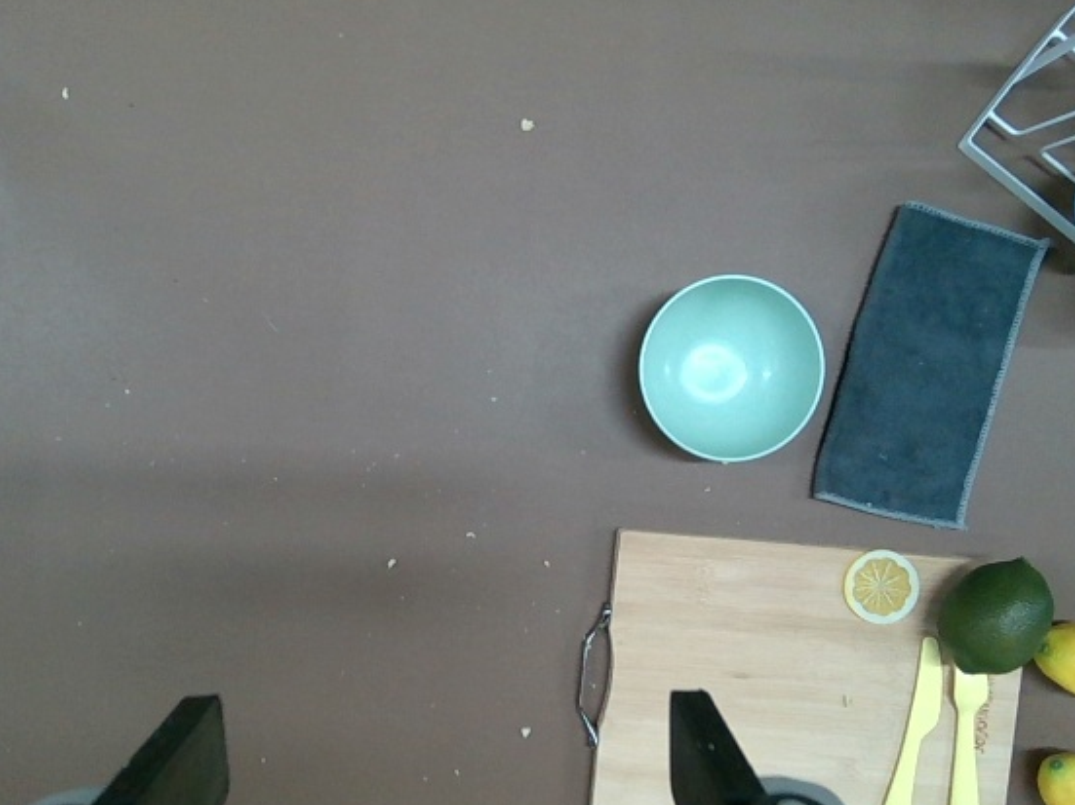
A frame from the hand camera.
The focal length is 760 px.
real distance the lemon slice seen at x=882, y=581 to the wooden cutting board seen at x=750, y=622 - 4.2 in
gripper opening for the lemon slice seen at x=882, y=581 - 2.3 in
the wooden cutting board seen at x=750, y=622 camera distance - 22.8 in
